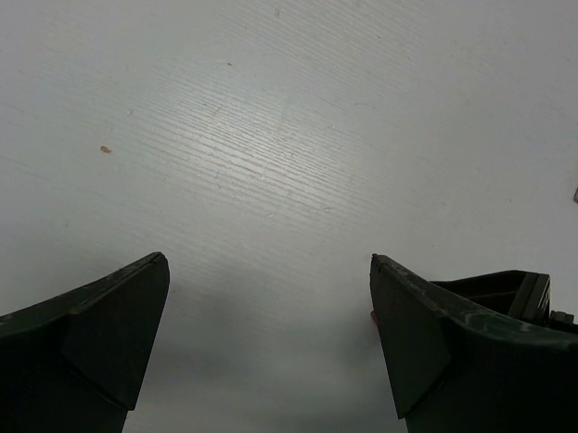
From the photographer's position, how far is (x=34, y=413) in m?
0.070

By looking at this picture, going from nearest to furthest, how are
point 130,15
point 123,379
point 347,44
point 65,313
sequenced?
point 65,313 → point 123,379 → point 130,15 → point 347,44

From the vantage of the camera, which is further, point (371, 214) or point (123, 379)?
point (371, 214)

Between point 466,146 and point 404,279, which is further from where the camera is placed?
point 466,146

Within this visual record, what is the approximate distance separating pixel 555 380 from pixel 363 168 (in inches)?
9.24

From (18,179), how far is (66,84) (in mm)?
67

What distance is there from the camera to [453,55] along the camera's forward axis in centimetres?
29.5

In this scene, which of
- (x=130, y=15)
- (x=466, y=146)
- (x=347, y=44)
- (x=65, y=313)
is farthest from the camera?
(x=466, y=146)

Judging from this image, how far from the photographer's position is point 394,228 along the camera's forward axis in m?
0.285

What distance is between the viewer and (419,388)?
3.75 inches

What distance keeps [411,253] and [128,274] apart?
22.9 centimetres

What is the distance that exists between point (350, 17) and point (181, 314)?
249 mm

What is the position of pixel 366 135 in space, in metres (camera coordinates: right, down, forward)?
(0.059, -0.061, 0.278)

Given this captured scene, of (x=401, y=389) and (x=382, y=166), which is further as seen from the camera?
(x=382, y=166)

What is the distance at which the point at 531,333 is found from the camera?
0.069 meters

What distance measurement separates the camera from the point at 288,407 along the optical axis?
0.871ft

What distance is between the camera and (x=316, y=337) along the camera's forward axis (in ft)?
0.887

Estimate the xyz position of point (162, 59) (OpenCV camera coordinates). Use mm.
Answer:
(-84, -105, 241)

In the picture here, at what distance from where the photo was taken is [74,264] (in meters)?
0.230

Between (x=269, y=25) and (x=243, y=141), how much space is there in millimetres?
85

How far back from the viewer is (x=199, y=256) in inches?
9.79

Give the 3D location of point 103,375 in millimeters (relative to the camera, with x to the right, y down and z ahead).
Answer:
(-49, 43, 94)

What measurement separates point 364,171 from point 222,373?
18.0cm
